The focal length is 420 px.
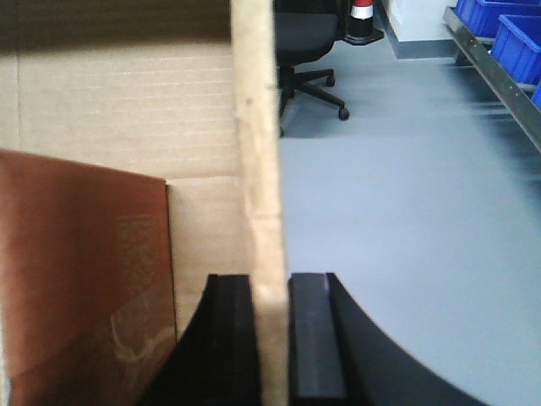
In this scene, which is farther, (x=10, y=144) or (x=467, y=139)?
(x=467, y=139)

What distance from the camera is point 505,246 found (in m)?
1.52

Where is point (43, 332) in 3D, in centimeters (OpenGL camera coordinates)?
(-7.4, -4.7, -13.8)

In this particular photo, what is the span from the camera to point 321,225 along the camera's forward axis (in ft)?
5.47

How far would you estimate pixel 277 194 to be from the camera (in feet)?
0.30

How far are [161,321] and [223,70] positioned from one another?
161mm

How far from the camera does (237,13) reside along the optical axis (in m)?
0.10

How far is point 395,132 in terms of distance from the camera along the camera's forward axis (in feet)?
6.62

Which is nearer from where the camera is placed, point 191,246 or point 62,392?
point 62,392

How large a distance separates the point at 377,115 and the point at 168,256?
200.1 centimetres

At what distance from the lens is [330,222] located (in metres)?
1.67

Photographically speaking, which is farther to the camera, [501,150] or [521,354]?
[501,150]

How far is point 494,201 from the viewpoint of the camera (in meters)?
1.68

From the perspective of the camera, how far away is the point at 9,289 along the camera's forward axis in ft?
0.39

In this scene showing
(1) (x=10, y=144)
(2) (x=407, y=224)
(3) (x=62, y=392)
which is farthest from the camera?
(2) (x=407, y=224)

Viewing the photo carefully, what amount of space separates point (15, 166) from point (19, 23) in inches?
7.45

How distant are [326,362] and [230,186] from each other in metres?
0.20

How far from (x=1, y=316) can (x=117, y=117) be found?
18.8cm

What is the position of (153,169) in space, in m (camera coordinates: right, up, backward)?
(-0.074, 0.013, -0.266)

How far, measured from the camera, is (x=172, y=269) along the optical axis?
269mm

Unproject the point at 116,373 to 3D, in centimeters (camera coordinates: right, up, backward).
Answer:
(-7.4, -8.9, -20.3)

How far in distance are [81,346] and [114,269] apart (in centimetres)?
4.1

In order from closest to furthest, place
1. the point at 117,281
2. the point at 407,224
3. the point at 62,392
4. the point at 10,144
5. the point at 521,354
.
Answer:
the point at 62,392 < the point at 117,281 < the point at 10,144 < the point at 521,354 < the point at 407,224
